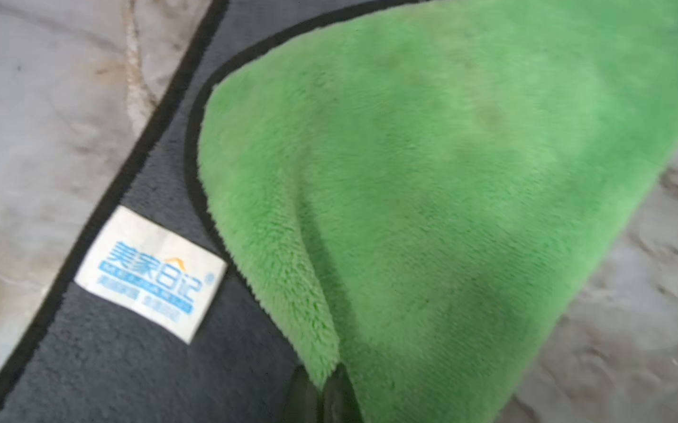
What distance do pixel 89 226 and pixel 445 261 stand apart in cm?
12.8

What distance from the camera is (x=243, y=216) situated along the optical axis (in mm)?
110

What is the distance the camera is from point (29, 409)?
95 millimetres

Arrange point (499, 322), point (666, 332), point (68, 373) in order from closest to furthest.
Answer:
point (68, 373), point (499, 322), point (666, 332)

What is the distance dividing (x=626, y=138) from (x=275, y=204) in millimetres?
158

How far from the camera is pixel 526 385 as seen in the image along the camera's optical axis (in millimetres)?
130

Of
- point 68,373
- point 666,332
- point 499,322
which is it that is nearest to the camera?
point 68,373

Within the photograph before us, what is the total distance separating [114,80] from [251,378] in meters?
0.112

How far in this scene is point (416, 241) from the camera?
124 mm

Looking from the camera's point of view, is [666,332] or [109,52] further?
[666,332]

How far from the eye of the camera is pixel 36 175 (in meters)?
0.103

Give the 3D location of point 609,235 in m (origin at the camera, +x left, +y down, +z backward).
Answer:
(-0.115, 0.009, -0.143)

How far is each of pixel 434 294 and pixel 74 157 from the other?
13.8cm

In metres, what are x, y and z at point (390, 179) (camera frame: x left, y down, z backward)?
(-0.020, -0.012, -0.125)

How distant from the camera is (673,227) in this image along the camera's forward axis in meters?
0.155

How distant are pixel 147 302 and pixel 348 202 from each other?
0.253 feet

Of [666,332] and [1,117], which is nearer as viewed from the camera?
[1,117]

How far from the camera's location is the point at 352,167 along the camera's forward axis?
0.401 ft

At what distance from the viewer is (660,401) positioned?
141 mm

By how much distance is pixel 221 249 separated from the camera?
4.43 inches

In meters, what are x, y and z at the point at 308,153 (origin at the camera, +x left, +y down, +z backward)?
(0.012, -0.021, -0.118)

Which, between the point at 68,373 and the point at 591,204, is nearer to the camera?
the point at 68,373

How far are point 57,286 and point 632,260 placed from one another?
0.226m
